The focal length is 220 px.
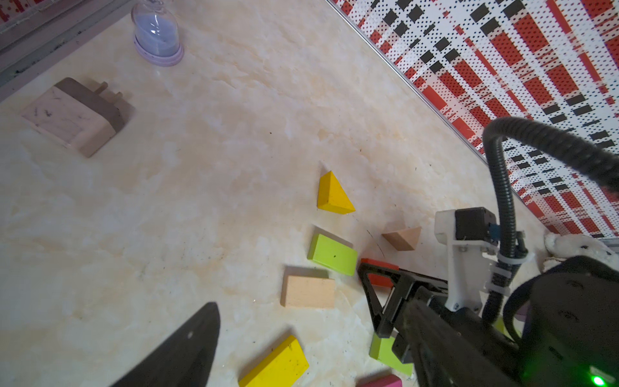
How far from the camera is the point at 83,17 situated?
212 mm

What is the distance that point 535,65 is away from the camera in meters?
0.404

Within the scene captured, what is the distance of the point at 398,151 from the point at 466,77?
251mm

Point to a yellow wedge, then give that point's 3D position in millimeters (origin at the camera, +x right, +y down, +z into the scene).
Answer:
(333, 196), at (25, 6, 263)

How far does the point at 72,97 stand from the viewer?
0.170 m

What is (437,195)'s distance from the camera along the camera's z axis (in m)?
0.413

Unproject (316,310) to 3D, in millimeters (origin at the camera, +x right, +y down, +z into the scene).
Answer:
(4, 128, 249)

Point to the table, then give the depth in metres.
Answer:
(201, 201), 0.221 metres

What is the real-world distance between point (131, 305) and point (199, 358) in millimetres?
148

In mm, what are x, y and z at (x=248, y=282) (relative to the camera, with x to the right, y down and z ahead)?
(-66, 87, 224)

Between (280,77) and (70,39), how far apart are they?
209 mm

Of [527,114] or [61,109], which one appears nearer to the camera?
[61,109]

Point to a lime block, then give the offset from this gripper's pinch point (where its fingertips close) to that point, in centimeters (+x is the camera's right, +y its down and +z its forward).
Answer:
[332, 253], offset (2.3, 2.0, 16.4)

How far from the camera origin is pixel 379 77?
414mm

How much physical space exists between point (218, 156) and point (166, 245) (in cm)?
9.7

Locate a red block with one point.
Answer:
(380, 262)

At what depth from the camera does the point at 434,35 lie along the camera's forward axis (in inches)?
16.83

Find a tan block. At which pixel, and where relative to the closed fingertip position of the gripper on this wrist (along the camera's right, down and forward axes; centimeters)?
(308,292), offset (-0.5, 5.2, 14.0)

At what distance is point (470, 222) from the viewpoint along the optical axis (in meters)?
0.201

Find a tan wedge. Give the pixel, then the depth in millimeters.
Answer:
(403, 238), 302 millimeters

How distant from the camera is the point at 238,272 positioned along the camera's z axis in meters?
0.221

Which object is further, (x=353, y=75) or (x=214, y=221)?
(x=353, y=75)

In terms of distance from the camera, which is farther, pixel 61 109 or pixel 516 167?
pixel 516 167
